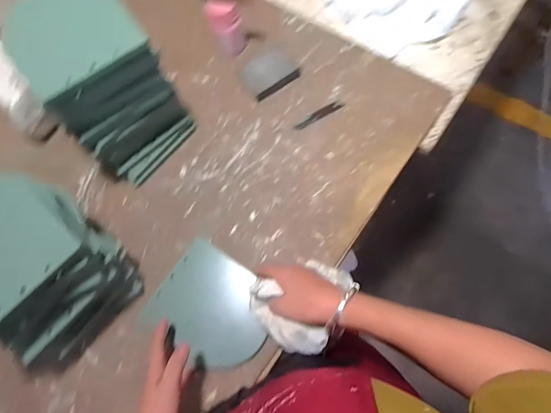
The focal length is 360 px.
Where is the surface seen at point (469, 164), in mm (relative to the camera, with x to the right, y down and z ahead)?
(774, -166, 1439)

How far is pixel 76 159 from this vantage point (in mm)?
664

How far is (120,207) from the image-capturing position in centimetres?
62.3

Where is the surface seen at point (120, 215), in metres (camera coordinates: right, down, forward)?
(-0.264, 0.015, 0.619)

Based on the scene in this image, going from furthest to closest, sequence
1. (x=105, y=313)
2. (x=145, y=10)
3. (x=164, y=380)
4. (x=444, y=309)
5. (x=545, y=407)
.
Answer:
1. (x=444, y=309)
2. (x=145, y=10)
3. (x=105, y=313)
4. (x=164, y=380)
5. (x=545, y=407)

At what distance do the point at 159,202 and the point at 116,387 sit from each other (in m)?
0.289

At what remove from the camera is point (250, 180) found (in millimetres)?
614

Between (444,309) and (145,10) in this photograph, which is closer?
(145,10)

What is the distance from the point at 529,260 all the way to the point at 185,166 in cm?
132.1

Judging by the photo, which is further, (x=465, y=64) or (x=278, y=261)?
(x=465, y=64)

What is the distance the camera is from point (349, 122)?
633mm

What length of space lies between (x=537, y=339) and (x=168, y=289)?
4.436ft

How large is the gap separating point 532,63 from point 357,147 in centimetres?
130.0

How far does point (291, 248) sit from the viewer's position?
0.571 m

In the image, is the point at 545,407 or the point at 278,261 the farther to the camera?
the point at 278,261

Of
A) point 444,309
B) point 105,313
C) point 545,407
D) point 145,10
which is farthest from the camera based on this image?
point 444,309

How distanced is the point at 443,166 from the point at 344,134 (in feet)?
3.391

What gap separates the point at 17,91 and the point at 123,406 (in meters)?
0.517

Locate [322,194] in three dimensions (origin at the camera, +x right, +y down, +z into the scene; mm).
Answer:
(77, -19, 595)

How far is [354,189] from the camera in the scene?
1.942 ft

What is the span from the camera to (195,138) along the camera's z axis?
0.653m

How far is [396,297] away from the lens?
1496 mm

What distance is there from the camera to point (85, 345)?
54.8 centimetres
